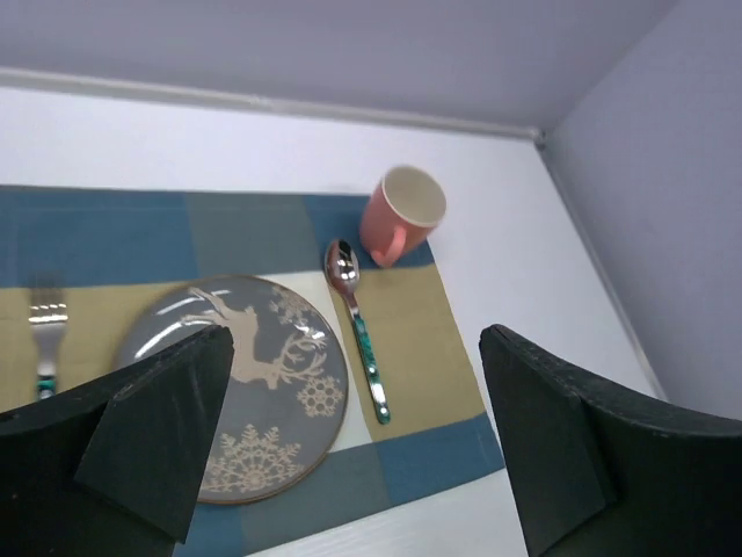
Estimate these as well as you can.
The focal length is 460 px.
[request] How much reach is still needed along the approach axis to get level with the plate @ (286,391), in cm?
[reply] About 11.6 cm.
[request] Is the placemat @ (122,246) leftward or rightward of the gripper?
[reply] Pretty sure it's left.
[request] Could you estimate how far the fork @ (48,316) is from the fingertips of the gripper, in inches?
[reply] About 14.7 in.
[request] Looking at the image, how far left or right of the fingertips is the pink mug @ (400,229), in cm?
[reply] 3.5 cm right, approximately.
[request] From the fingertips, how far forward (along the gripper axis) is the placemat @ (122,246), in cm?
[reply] Still 23.1 cm.
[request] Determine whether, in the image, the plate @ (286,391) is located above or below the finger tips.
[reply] In the image, the plate @ (286,391) is below the finger tips.
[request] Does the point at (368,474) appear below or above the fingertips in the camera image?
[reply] The point at (368,474) appears below the fingertips in the camera image.
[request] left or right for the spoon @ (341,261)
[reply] I'm going with left.
